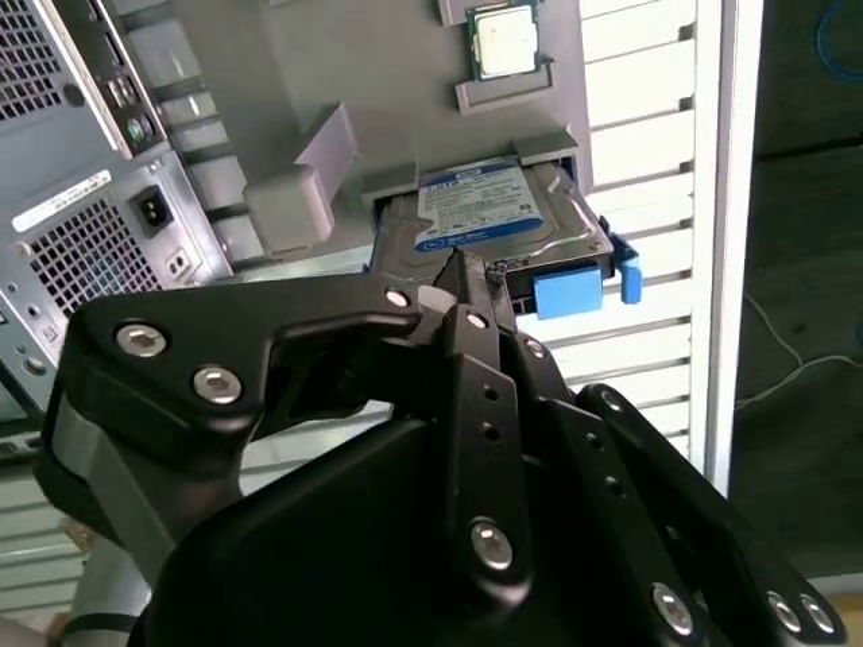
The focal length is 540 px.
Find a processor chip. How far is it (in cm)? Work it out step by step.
Location: (504, 34)
Edges: (472, 45), (537, 37)
Size in the image = sqrt((537 - 472)^2 + (45 - 37)^2) = 65 px
Real size: about 3.5 cm
Depth = focal length * real size / size in the image = 540 * 3.5 / 65 = 29.1 cm
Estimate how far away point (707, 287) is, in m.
0.388
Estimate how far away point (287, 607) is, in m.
0.055
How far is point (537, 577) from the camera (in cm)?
7.1
